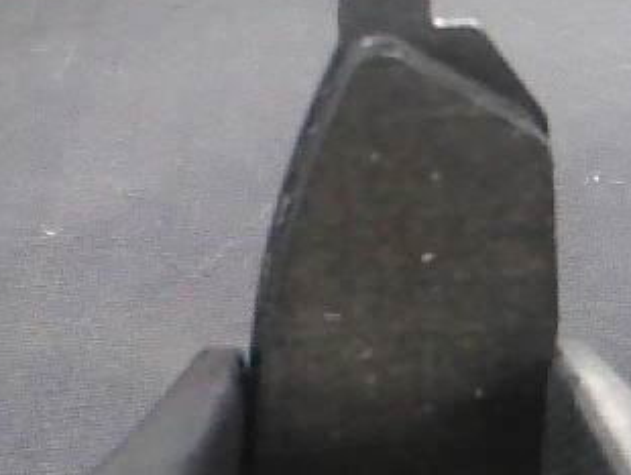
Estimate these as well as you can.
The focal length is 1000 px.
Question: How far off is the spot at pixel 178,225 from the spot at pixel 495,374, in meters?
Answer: Estimated: 0.394 m.

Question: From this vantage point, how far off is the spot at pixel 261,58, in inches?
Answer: 24.9 in.

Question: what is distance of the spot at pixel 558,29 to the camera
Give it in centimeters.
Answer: 64.0 cm from the camera.

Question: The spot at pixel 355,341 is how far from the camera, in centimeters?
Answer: Looks like 12.3 cm.

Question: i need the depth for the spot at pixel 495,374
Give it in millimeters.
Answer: It's about 124 mm away.

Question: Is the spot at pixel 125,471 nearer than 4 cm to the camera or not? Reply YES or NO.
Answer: NO.

